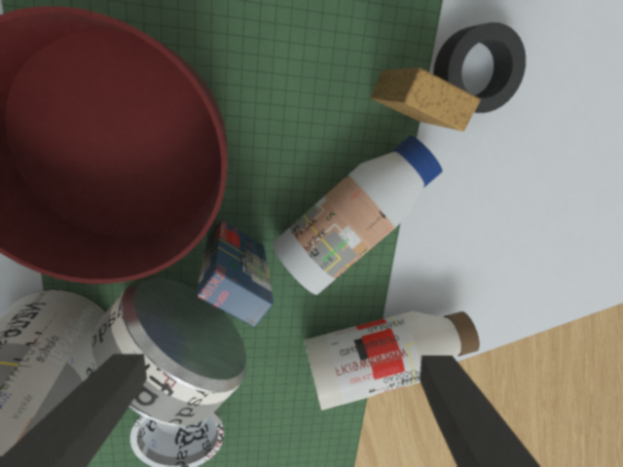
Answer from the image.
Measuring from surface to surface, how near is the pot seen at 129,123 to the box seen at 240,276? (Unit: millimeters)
~11 mm

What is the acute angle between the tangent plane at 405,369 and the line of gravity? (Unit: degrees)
~80 degrees

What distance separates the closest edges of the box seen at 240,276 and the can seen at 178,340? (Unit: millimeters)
~33 mm

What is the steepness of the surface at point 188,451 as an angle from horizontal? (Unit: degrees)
~68 degrees

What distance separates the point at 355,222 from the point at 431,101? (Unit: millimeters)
~74 mm

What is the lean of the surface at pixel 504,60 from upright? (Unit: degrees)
~0 degrees

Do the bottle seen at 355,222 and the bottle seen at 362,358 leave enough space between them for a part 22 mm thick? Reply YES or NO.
YES

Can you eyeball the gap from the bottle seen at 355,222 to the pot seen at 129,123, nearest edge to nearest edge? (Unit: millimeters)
~43 mm

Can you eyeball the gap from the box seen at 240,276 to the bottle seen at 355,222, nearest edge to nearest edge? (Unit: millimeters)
~9 mm

